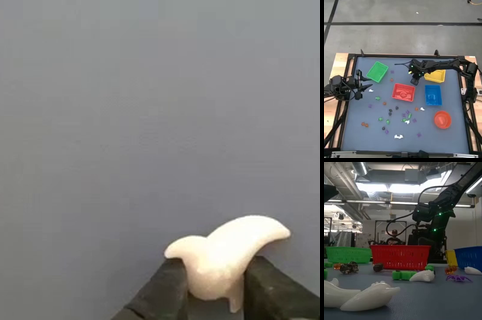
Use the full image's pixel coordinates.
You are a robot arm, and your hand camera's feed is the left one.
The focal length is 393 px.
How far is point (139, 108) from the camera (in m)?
0.102
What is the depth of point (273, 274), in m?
0.092
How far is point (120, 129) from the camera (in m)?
0.102
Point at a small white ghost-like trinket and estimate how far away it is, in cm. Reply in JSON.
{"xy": [227, 255], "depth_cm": 9.7}
